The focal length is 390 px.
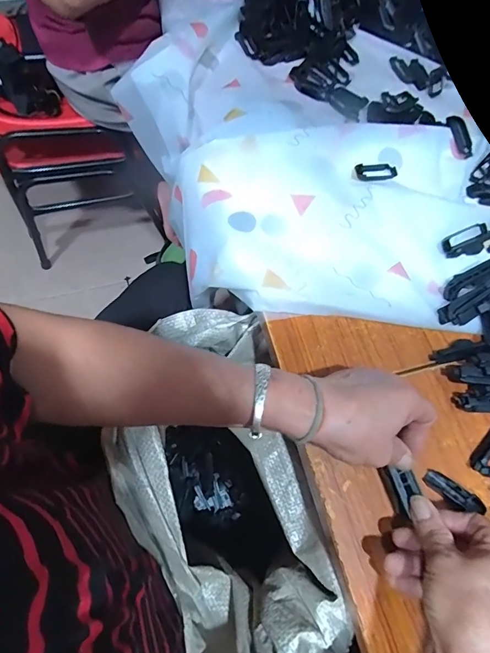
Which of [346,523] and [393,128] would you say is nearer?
[346,523]

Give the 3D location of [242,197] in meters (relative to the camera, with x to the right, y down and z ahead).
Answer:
(-0.003, -0.151, 0.457)

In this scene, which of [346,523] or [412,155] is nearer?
[346,523]

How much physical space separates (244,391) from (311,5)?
22.68 inches

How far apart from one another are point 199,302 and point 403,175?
29.7 centimetres

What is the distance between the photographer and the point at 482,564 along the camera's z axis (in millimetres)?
258

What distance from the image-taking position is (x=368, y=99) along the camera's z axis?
0.526 meters

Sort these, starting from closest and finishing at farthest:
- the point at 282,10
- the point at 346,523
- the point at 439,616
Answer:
1. the point at 439,616
2. the point at 346,523
3. the point at 282,10

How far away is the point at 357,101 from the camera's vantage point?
527mm

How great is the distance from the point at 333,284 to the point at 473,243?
0.179m

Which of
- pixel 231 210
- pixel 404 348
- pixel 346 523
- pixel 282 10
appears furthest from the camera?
pixel 282 10

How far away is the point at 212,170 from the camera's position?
0.477 m

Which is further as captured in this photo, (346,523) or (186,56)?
(186,56)

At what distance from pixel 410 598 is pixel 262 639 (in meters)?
0.133

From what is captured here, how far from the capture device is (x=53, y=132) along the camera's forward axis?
2.418ft

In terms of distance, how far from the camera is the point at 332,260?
0.419 meters

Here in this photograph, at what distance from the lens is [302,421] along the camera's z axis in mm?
268

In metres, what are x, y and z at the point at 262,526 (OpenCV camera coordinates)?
(0.028, 0.310, 0.609)

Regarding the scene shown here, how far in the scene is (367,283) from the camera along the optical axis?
0.414m

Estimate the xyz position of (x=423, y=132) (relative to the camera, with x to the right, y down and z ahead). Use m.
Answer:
(0.218, -0.237, 0.481)

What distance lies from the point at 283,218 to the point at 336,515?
0.302 metres

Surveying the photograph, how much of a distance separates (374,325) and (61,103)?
0.746 meters

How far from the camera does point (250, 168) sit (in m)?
0.465
